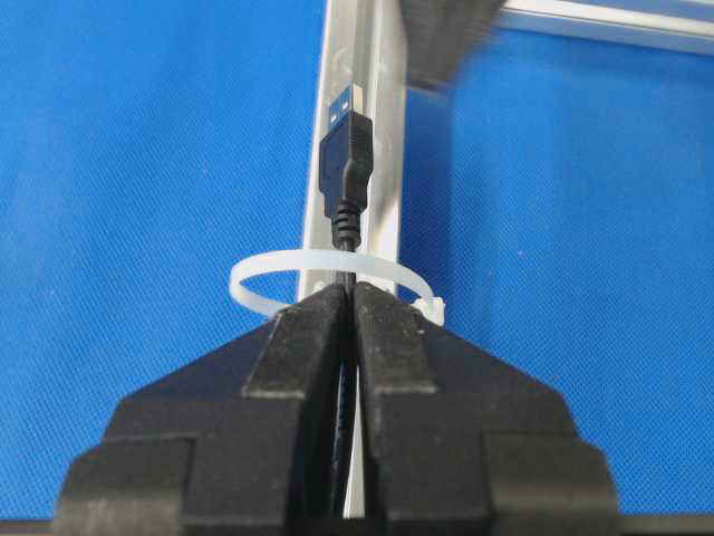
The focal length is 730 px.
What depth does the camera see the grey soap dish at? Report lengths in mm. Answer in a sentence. I don't see the grey soap dish anywhere in the frame.
Locate the dark plug and estimate the distance from the camera (mm). (x=346, y=168), 154 millimetres
How far is pixel (x=696, y=313) located from pixel (x=382, y=61)? Report lengths in mm. Tell me briefly. Estimated: 141 millimetres.
